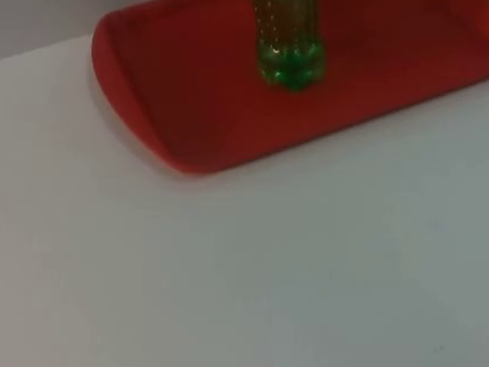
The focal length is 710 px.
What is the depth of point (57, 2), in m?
0.665
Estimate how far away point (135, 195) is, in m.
0.559
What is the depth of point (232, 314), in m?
0.484
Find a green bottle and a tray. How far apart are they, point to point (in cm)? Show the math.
Green bottle: pixel (291, 49), depth ≈ 60.6 cm
Tray: pixel (408, 38), depth ≈ 68.1 cm
Difference in the image plane ≈ 11.1 cm
Depth difference = 68.1 − 60.6 = 7.5 cm
Straight-line distance = √(difference in the image plane² + depth difference²) = √(11.1² + 7.5²) = 13.4 cm
